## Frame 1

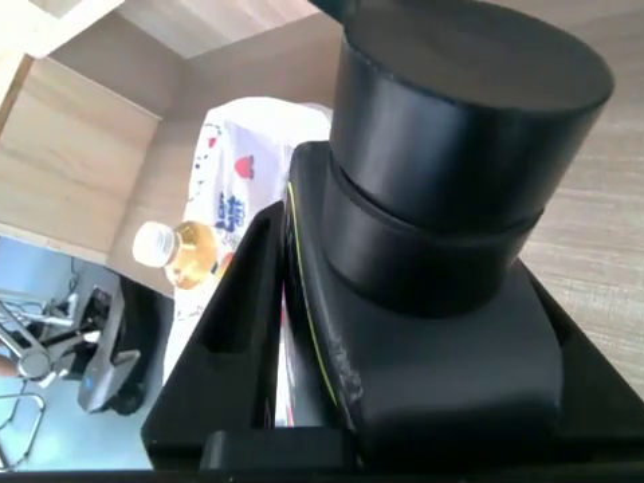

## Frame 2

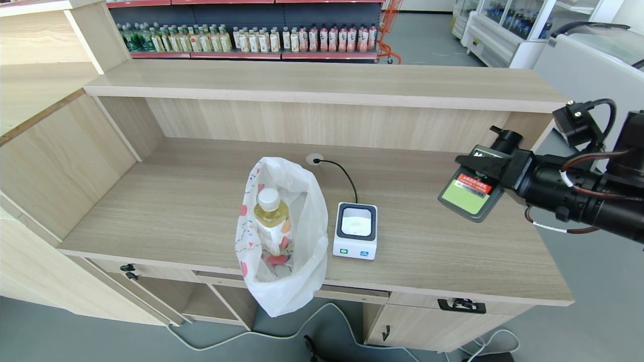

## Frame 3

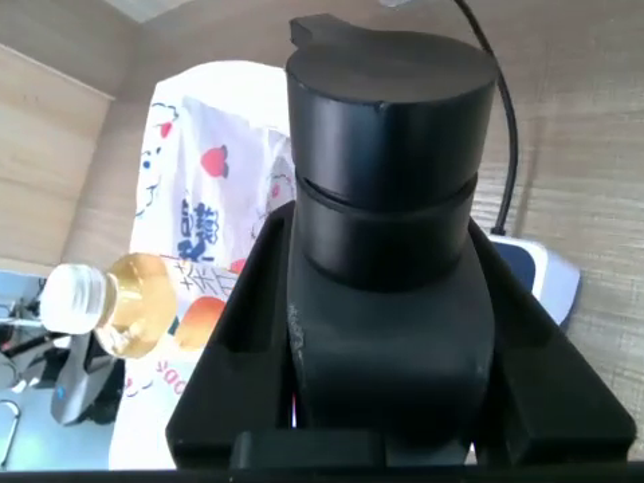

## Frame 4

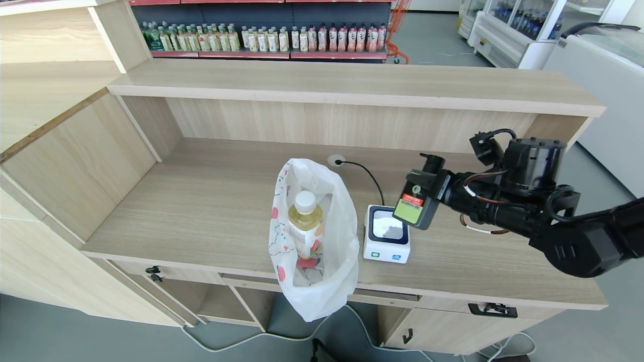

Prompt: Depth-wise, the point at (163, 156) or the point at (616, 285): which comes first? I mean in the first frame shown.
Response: Going with the point at (616, 285).

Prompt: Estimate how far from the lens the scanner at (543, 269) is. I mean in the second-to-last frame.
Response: The scanner at (543, 269) sits about 21.9 cm away.

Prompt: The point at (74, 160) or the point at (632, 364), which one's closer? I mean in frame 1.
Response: That would be the point at (632, 364).

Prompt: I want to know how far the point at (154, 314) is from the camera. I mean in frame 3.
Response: Roughly 27.7 cm from the viewpoint.

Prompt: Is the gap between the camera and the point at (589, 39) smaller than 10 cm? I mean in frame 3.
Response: Nope.

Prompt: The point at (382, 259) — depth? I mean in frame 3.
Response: Looks like 7.7 cm.

